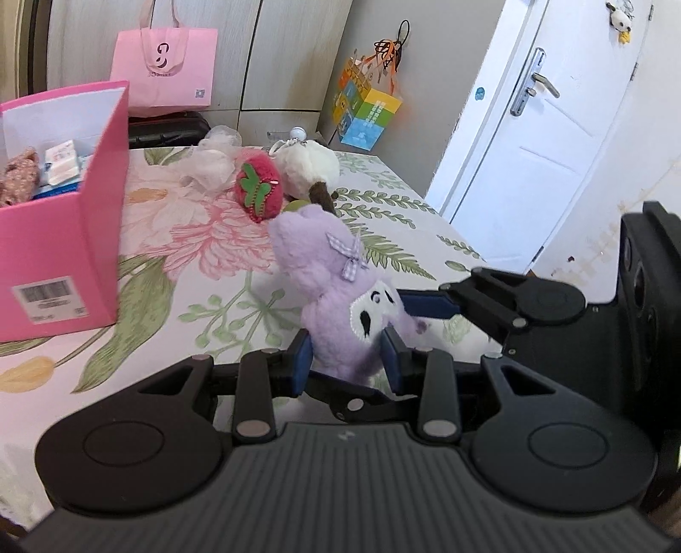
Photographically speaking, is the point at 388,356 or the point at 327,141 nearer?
the point at 388,356

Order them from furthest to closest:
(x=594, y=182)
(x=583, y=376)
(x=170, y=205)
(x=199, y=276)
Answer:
(x=594, y=182) > (x=170, y=205) > (x=199, y=276) > (x=583, y=376)

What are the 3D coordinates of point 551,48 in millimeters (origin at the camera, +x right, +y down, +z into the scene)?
(571, -592, 580)

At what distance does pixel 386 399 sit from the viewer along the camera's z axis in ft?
0.416

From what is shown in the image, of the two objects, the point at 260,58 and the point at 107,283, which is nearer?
the point at 107,283

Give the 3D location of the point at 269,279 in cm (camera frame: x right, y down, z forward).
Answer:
(-6.3, 1.4, 26.2)

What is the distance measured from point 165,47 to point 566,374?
103.4 centimetres

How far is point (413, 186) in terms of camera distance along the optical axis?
84.6 cm

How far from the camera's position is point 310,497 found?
0.041 m

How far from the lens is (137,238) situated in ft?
0.811

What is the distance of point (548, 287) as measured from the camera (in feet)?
0.526

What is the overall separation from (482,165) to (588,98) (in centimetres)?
57.5

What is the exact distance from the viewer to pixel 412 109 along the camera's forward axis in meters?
0.796

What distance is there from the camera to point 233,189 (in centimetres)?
34.1

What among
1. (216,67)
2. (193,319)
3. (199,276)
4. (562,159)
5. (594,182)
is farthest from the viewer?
(594,182)

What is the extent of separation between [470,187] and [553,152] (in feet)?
1.364

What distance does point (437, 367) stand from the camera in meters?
0.092

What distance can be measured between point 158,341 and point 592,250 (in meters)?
1.652

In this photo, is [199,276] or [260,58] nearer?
[199,276]

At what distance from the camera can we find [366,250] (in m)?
0.332

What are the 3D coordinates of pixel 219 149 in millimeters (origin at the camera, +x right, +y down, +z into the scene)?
(-141, -128, 322)

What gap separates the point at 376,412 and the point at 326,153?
29.2 cm

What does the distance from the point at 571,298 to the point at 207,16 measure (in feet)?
3.609
